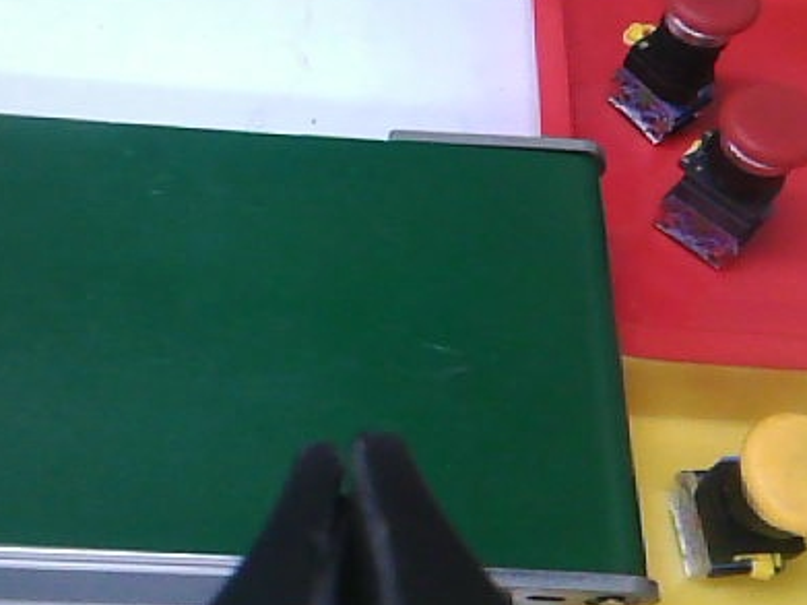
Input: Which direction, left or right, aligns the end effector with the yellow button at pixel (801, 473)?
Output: Right.
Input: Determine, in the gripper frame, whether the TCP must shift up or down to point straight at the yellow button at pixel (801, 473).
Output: You'd move down.
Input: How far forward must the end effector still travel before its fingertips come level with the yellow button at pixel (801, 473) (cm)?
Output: Around 16.1cm to go.
